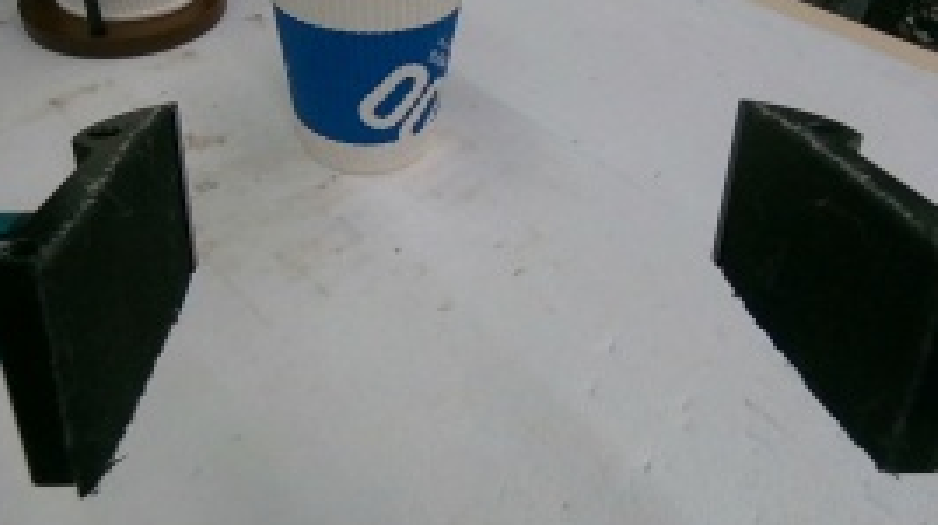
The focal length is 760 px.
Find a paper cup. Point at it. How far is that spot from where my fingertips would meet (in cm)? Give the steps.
Where the fingertips would meet: at (455, 235), depth ≈ 11.2 cm
Paper cup: at (386, 50), depth ≈ 27.3 cm
Ahead = object depth - fingertip depth = 27.3 - 11.2 = 16.1 cm
Right of the fingertips ≈ -1.2 cm
Down from the fingertips ≈ -5.7 cm
Total distance = √(ahead² + right² + down²) = √(16.1² + (-1.2)² + (-5.7)²) = 17.1 cm
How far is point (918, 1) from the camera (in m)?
1.783
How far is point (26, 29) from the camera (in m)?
0.398
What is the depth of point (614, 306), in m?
0.263
